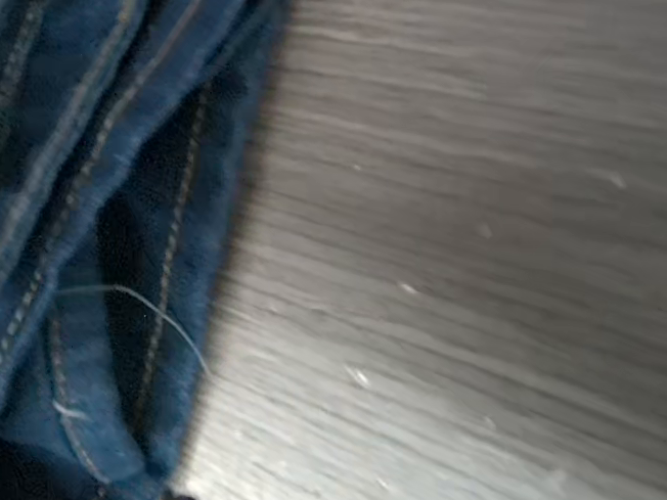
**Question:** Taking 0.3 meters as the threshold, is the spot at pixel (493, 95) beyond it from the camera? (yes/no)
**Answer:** no

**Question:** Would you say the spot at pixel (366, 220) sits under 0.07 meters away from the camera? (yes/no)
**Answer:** no

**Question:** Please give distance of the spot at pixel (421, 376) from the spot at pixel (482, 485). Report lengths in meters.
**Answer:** 0.019 meters

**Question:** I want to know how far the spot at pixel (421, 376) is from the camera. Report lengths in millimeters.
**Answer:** 154 millimeters

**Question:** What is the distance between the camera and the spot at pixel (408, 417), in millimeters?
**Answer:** 155 millimeters

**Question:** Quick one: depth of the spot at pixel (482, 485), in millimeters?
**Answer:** 153 millimeters

